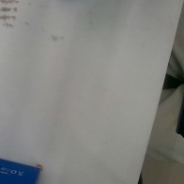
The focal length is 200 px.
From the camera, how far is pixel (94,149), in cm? About 29.9 cm.
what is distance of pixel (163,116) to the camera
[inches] About 17.7 in from the camera.
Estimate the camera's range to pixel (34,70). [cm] I'd estimate 28.1 cm.
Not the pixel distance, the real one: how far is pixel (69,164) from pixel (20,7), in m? About 0.236 m apart.
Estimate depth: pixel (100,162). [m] I'd estimate 0.302 m.
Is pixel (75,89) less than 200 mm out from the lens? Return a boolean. false
